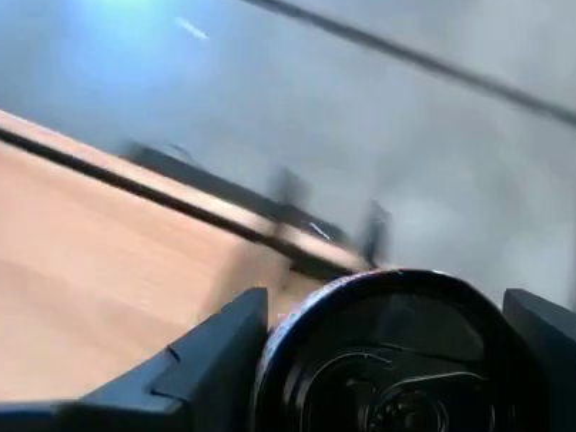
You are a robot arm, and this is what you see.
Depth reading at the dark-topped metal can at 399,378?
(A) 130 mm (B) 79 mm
B

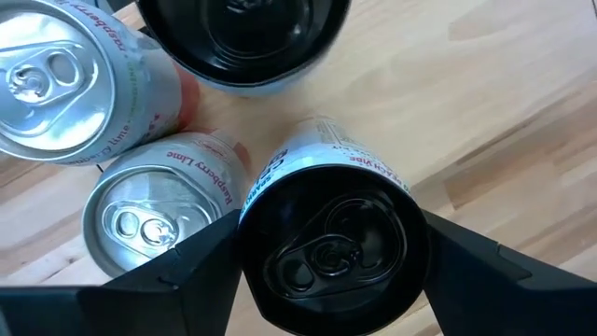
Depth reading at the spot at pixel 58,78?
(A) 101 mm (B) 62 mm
A

